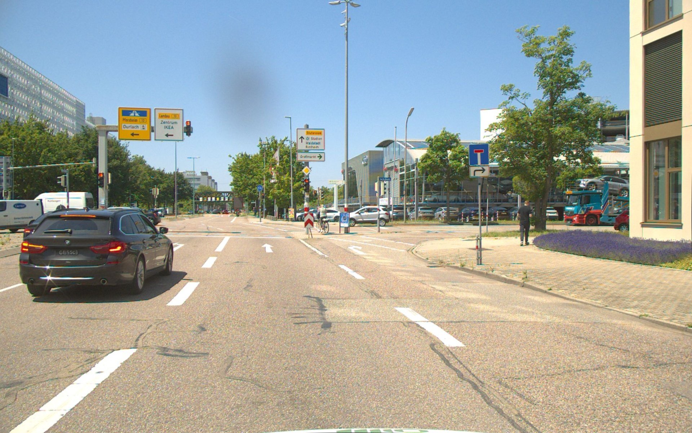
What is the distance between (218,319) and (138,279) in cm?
284

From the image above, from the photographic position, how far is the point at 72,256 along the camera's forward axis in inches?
361

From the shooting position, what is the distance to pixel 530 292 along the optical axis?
1194 cm

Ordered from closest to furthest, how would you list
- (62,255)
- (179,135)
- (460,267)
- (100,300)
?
(62,255)
(100,300)
(460,267)
(179,135)

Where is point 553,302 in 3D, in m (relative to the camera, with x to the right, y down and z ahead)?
(3.69, 1.55, 10.64)

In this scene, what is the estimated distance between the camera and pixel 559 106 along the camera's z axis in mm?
35054

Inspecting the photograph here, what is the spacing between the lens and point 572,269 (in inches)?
572

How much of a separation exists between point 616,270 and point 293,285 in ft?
26.8

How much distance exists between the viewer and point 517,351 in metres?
6.46

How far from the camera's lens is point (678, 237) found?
2045cm

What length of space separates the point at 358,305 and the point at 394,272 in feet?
16.9

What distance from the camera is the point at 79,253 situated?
30.3ft

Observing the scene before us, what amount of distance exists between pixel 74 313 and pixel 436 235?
26.3 metres

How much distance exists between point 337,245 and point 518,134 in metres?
15.8

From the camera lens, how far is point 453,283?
510 inches

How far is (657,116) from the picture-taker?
22.0m

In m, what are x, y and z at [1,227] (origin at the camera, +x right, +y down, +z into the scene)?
(-20.83, 0.84, 34.60)

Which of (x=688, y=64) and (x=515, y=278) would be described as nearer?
(x=515, y=278)

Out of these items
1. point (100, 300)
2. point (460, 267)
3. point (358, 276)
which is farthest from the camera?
point (460, 267)

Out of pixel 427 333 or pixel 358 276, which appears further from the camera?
pixel 358 276

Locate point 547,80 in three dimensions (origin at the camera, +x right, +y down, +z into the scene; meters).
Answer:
(11.27, -7.27, 33.50)

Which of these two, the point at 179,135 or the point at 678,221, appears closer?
the point at 678,221

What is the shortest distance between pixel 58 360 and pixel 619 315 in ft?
26.3
